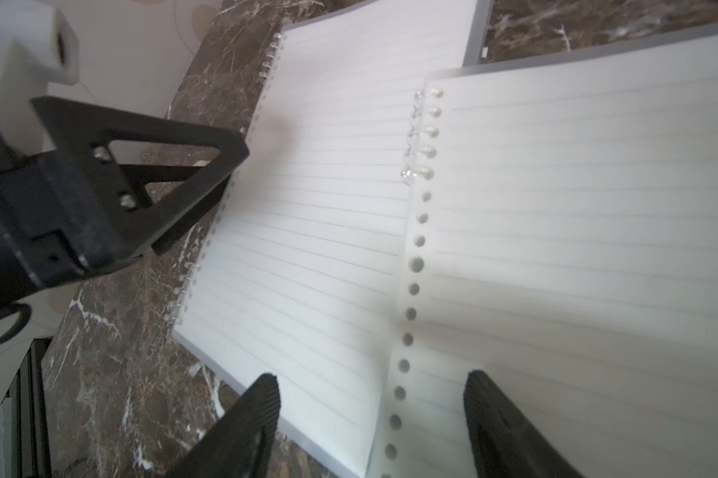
Sideways direction to move the gripper toward the page near x=587, y=261? Return JSON.
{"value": "right"}
Is the straight-line distance from the robot's fingertips to the large lined notebook near x=562, y=261 more than 0.036 m? Return JSON.
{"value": true}
